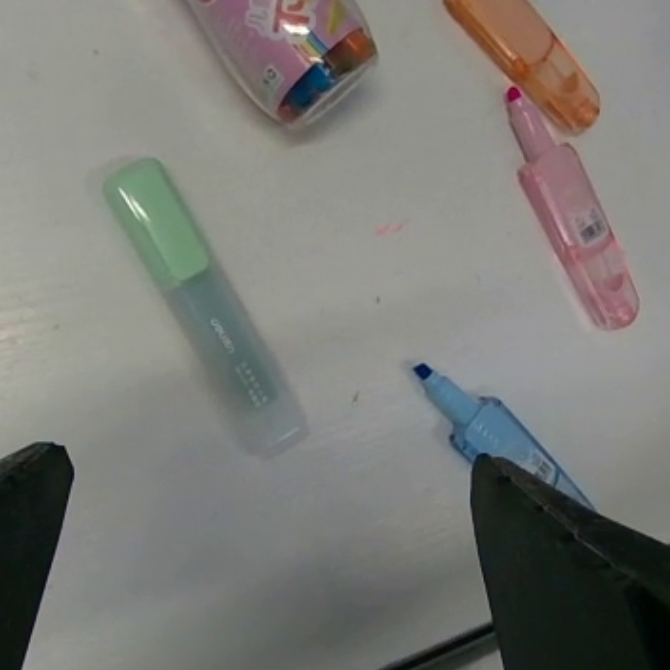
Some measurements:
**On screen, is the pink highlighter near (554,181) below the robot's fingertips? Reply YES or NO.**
NO

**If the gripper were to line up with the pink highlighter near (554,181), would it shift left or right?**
right

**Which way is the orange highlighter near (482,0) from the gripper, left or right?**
right

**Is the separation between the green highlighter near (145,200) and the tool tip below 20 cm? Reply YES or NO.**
YES

